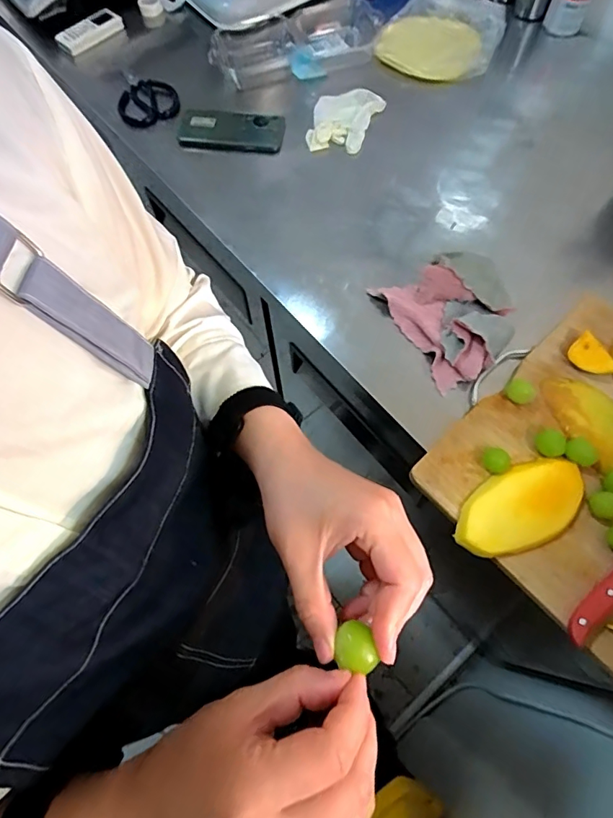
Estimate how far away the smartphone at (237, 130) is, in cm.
77.3
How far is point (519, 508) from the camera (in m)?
0.488
